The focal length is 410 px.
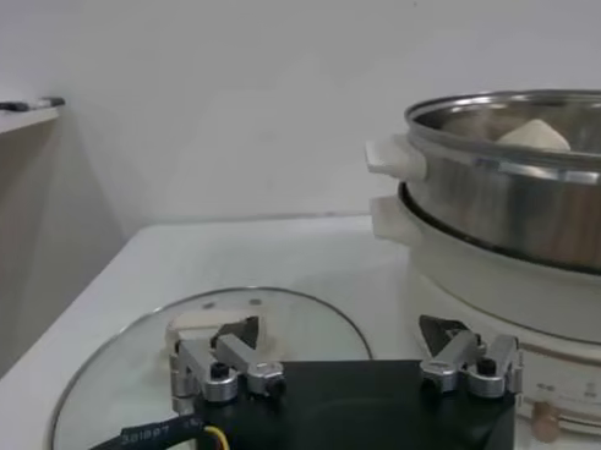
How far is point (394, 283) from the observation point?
1.683ft

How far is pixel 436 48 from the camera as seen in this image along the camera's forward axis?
594 mm

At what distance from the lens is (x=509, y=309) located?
0.925ft

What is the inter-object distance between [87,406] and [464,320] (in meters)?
0.340

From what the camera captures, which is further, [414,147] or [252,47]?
[252,47]

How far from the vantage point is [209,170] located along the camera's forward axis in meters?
0.693

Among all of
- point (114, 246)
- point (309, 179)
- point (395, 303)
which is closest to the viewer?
point (395, 303)

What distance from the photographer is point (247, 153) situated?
26.69 inches

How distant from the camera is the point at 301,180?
0.693 m

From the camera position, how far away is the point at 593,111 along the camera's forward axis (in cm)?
42.6

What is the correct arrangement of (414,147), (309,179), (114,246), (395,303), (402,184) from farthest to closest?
(114,246) > (309,179) > (395,303) > (402,184) > (414,147)

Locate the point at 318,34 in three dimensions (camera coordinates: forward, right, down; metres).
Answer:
(0.597, 0.028, -0.280)

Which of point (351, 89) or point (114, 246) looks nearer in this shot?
point (351, 89)

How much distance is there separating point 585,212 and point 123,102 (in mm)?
644

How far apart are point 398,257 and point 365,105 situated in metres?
0.245

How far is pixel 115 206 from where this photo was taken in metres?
0.726

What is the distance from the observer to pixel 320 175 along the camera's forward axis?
688 millimetres

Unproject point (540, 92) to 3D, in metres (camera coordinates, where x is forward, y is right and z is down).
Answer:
(0.448, 0.273, -0.151)

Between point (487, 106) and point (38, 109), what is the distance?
61.9 cm

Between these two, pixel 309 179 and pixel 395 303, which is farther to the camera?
pixel 309 179

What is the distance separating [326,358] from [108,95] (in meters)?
0.532

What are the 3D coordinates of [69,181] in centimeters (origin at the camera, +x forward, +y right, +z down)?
(70.9, -39.8, -7.4)

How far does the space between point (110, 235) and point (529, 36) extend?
762mm
